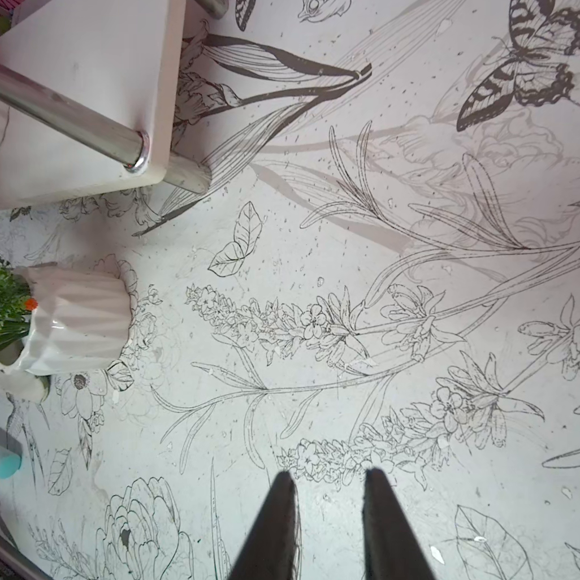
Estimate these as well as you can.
What lateral offset do the fingertips have to make up to be aligned with the white pot at (x=82, y=317)?
Answer: Left 0.215 m.
How far must the jaws travel forward to reach the level of the white pot at (x=82, y=317)?
Answer: 0.219 m.
